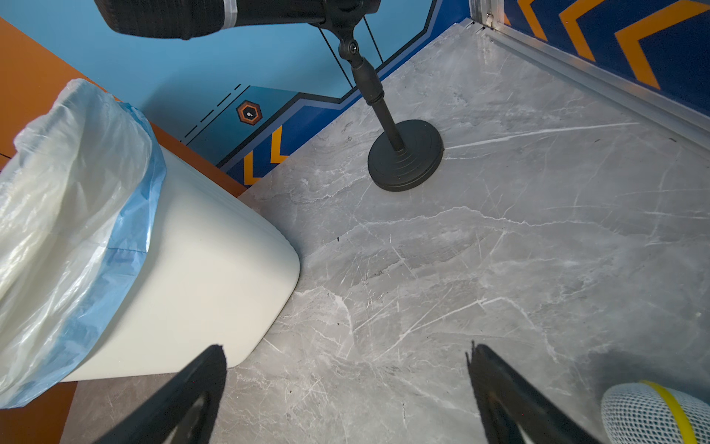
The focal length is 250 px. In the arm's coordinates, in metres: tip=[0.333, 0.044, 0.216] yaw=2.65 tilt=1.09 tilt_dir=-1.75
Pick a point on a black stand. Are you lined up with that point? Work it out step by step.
Black stand: pixel (408, 150)
Going straight down, the gripper lands at: (448, 365)
Error right in the image ≈ 0.001 m
Error up in the image ≈ 0.252 m
Image right, in the arm's axes = (cos(yaw), sin(yaw)) = (cos(2.65), sin(2.65)) = (-0.882, 0.472)
Image up, in the arm's axes = (-sin(yaw), cos(yaw)) = (-0.472, -0.882)
Move = error right · image right + error up · image up = 0.001 · (-0.882, 0.472) + 0.252 · (-0.472, -0.882) = (-0.120, -0.222) m
Goal = tip + move = (0.333, 0.044) + (-0.120, -0.222) = (0.213, -0.178) m
Distance to move = √((-0.120)² + (-0.222)²) = 0.252 m
Lined up (within 0.02 m)? 0.252 ≥ 0.02, so no
